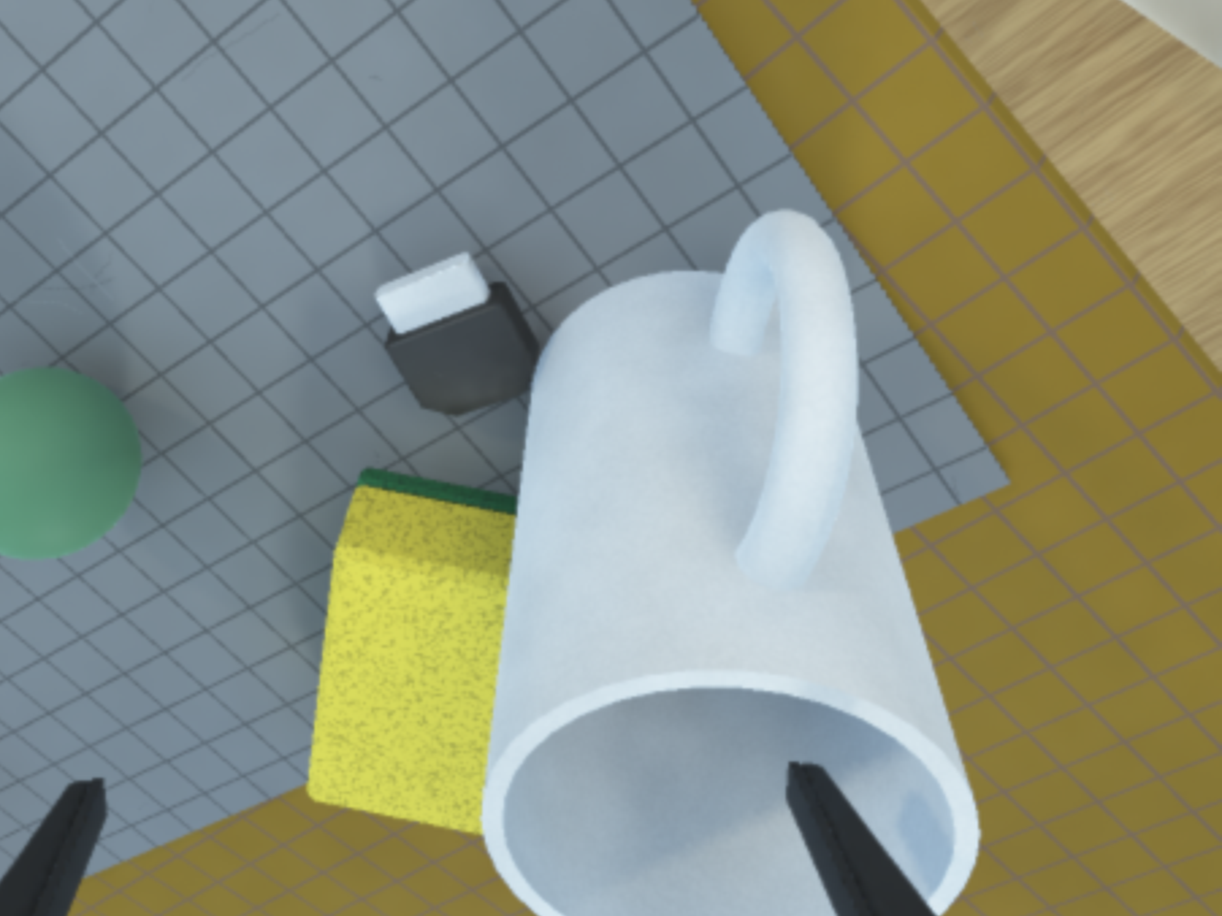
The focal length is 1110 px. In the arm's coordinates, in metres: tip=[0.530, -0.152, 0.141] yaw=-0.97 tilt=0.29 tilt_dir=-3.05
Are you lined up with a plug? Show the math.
Plug: pixel (456, 337)
Going straight down, the gripper lands at: (510, 378)
Gap right in the picture ≈ -0.011 m
Gap up in the picture ≈ 0.010 m
Picture right, in the arm's axes = (cos(yaw), sin(yaw)) = (cos(-0.97), sin(-0.97)) = (0.565, -0.825)
Picture up, in the arm's axes = (-sin(yaw), cos(yaw)) = (0.825, 0.565)
Move = gap right × picture right + gap up × picture up = -0.011 × (0.565, -0.825) + 0.010 × (0.825, 0.565) = (0.002, 0.015) m
New position = tip + move = (0.530, -0.152) + (0.002, 0.015) = (0.532, -0.137) m
Length of the move = √(0.002² + 0.015²) = 0.015 m
Lined up (within 0.02 m)? 0.015 < 0.02, so yes
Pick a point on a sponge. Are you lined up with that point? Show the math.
Sponge: pixel (413, 649)
Going straight down, the gripper lands at: (510, 378)
Gap right in the picture ≈ -0.019 m
Gap up in the picture ≈ -0.063 m
Picture right, in the arm's axes = (cos(yaw), sin(yaw)) = (cos(-0.97), sin(-0.97)) = (0.565, -0.825)
Picture up, in the arm's axes = (-sin(yaw), cos(yaw)) = (0.825, 0.565)
Move = gap right × picture right + gap up × picture up = -0.019 × (0.565, -0.825) + (-0.063) × (0.825, 0.565) = (-0.063, -0.020) m
New position = tip + move = (0.530, -0.152) + (-0.063, -0.020) = (0.467, -0.172) m
Length of the move = √((-0.063)² + (-0.020)²) = 0.066 m
Lined up (within 0.02 m)? 0.066 ≥ 0.02, so no
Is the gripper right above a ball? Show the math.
Ball: pixel (39, 464)
Going straight down, the gripper lands at: (510, 378)
Gap right in the picture ≈ -0.096 m
Gap up in the picture ≈ -0.012 m
Picture right, in the arm's axes = (cos(yaw), sin(yaw)) = (cos(-0.97), sin(-0.97)) = (0.565, -0.825)
Picture up, in the arm's axes = (-sin(yaw), cos(yaw)) = (0.825, 0.565)
Move = gap right × picture right + gap up × picture up = -0.096 × (0.565, -0.825) + (-0.012) × (0.825, 0.565) = (-0.064, 0.072) m
New position = tip + move = (0.530, -0.152) + (-0.064, 0.072) = (0.466, -0.080) m
Length of the move = √((-0.064)² + 0.072²) = 0.096 m
Lined up (within 0.02 m)? 0.096 ≥ 0.02, so no
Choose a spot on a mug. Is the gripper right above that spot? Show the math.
Mug: pixel (692, 602)
Going straight down, the gripper lands at: (510, 378)
Gap right in the picture ≈ 0.032 m
Gap up in the picture ≈ 0.022 m (as if seen from straight overhead; perspective puts the point's pixel below the landing spot)
Picture right, in the arm's axes = (cos(yaw), sin(yaw)) = (cos(-0.97), sin(-0.97)) = (0.565, -0.825)
Picture up, in the arm's axes = (-sin(yaw), cos(yaw)) = (0.825, 0.565)
Move = gap right × picture right + gap up × picture up = 0.032 × (0.565, -0.825) + 0.022 × (0.825, 0.565) = (0.036, -0.014) m
New position = tip + move = (0.530, -0.152) + (0.036, -0.014) = (0.566, -0.166) m
Length of the move = √(0.036² + (-0.014)²) = 0.039 m
Lined up (within 0.02 m)? 0.039 ≥ 0.02, so no
